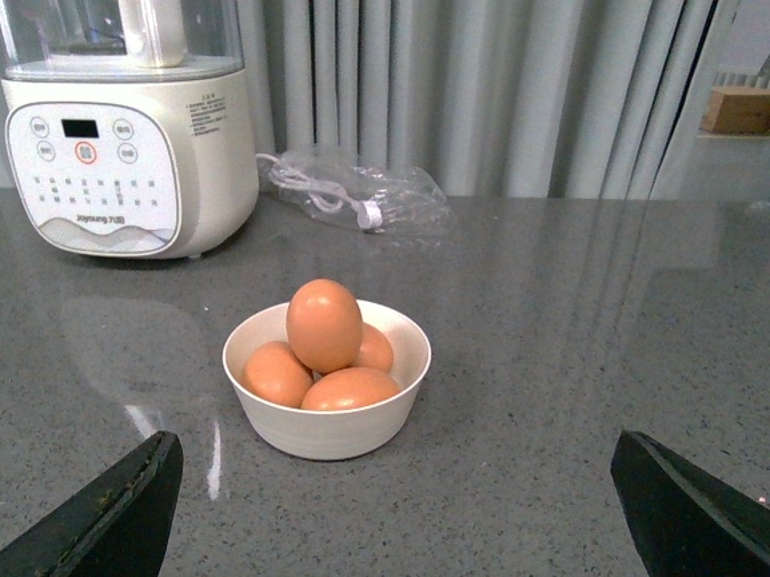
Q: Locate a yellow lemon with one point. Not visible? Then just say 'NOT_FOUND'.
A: NOT_FOUND
